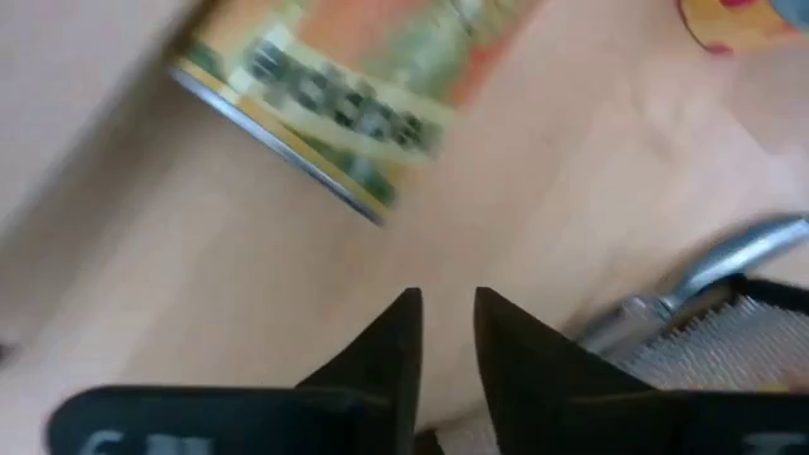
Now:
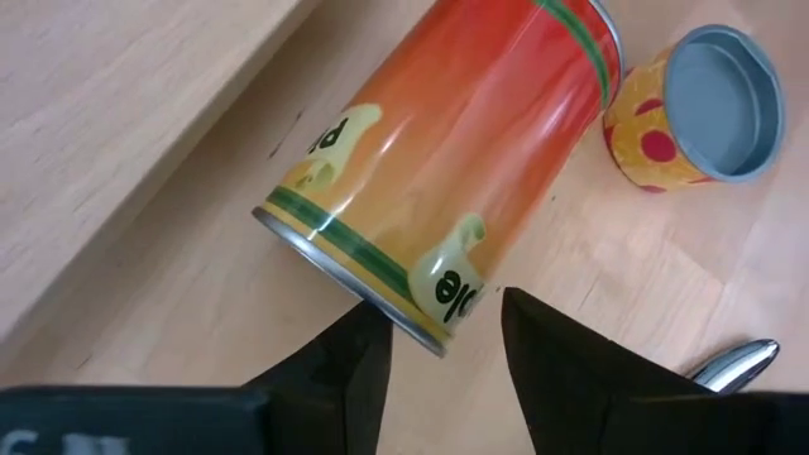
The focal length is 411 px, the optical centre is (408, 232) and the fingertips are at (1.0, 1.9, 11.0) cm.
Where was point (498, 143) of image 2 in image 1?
out of view
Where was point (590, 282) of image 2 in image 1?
[640, 139]
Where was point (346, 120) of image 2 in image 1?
out of view
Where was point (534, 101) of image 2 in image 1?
out of view
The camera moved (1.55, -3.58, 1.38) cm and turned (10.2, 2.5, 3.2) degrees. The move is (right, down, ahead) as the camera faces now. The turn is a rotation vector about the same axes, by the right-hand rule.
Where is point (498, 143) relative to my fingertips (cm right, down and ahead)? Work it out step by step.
Same point in image 1: out of view, so can't triangulate
Depth by eye: about 9.4 cm
Right of the camera = (x - centre x) * depth / focal length = (498 - 408) * 9.4 / 411 = 2.1 cm
Down from the camera = (y - centre y) * depth / focal length = (143 - 232) * 9.4 / 411 = -2.0 cm
From the fingertips = (right, down, depth) - fingertips = (2.1, -2.0, 9.4) - (1.0, 1.9, 11.0) = (1.1, -3.9, -1.6) cm
If I closed now, would that point be between the fingertips? no
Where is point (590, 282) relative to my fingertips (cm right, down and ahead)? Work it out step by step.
Same point in image 1: (640, 139)
Lens distortion: small
Corrected for the turn = (640, 139) rotated by (-10.2, -2.5, -3.2) degrees = (608, 203)
Shift in y = 203 - 282 = -79 px
Pixels from centre = 203 - 232 = -29 px
Depth = (focal length * move down - pixels from centre * move ahead) / shift = (411 * (-3.58) - (-29) * 1.38) / (-79) = (-1471.38 - (-40.02)) / (-79) = -1431.36 / (-79) = 18.1 cm
Right of the camera = (x - centre x) * depth / focal length = (590 - 408) * 18.1 / 411 = 8.0 cm
Down from the camera = (y - centre y) * depth / focal length = (282 - 232) * 18.1 / 411 = 2.2 cm
From the fingertips = (right, down, depth) - fingertips = (8.0, 2.2, 18.1) - (1.0, 1.9, 11.0) = (7.0, 0.3, 7.1) cm
If I closed now, would that point be between the fingertips? no
